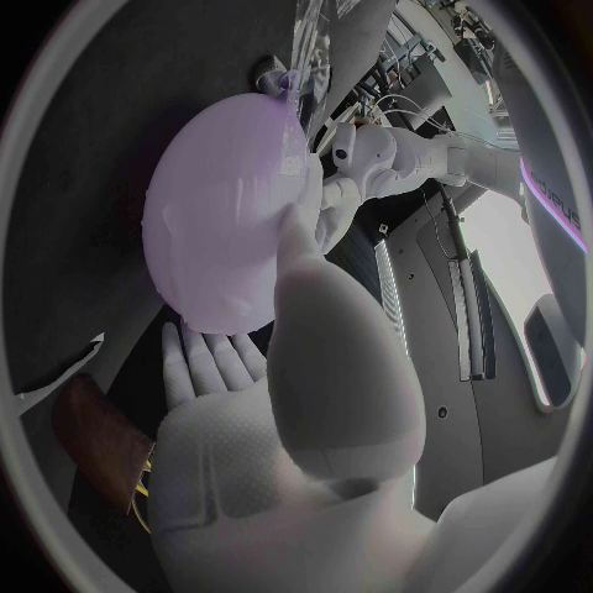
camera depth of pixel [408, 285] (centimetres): 174
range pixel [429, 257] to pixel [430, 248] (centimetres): 11
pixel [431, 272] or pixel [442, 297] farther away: pixel [431, 272]
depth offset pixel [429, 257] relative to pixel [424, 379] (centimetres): 50
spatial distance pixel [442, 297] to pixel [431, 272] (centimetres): 33
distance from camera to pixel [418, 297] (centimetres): 154
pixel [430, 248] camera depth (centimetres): 160
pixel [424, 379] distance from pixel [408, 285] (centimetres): 98
